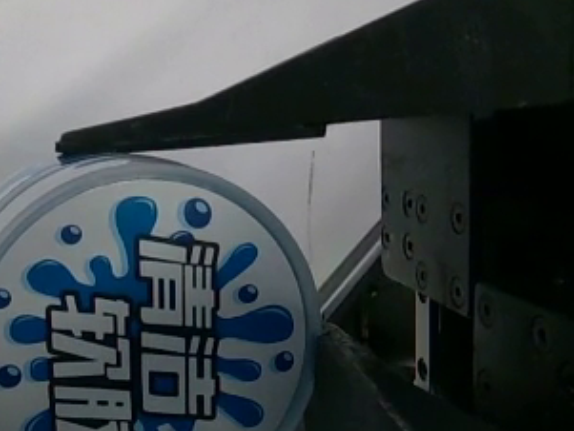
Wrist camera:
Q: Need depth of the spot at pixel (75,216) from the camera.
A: around 11.7 cm
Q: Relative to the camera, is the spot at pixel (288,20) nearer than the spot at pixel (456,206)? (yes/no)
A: no
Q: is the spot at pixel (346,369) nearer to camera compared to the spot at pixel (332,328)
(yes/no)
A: yes
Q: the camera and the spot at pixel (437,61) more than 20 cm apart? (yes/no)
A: no
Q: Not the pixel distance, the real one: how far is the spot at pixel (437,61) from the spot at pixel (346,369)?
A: around 4.7 cm
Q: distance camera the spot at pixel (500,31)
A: around 10.7 cm
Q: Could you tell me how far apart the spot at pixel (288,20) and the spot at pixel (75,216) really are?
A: around 46.7 cm
